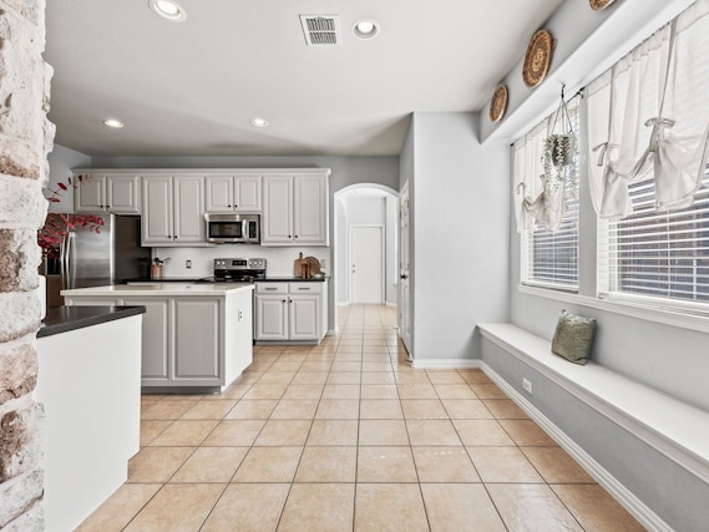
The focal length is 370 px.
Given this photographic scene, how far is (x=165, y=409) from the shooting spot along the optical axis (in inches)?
114

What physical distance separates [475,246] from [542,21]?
194cm

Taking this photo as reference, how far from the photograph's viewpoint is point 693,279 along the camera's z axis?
5.48 ft

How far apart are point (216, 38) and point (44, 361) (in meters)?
2.27

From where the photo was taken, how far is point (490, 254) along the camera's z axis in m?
3.72

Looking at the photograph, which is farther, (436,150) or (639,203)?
(436,150)

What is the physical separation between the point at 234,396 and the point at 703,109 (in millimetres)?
3383

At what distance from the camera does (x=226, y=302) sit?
10.1ft

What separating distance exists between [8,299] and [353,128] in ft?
13.1

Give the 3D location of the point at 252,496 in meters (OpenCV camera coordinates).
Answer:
(-0.49, 1.11, 1.81)

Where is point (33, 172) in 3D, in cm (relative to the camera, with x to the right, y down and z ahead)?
(-62, -18, 75)

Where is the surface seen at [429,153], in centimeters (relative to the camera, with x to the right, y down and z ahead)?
(76, -113, 373)

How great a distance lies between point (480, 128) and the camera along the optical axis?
12.1 ft

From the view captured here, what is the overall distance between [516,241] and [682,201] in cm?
202

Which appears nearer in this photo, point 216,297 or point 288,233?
point 216,297

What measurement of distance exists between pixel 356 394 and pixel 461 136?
105 inches

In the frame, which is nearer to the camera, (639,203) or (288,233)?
(639,203)

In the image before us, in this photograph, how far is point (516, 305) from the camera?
355 centimetres

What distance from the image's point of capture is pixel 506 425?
2.48 meters

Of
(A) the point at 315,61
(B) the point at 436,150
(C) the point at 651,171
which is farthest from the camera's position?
(B) the point at 436,150

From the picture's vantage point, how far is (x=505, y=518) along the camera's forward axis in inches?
63.5

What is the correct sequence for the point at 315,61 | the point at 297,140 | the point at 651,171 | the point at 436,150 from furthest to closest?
the point at 297,140 → the point at 436,150 → the point at 315,61 → the point at 651,171

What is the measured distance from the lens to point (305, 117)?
3980mm
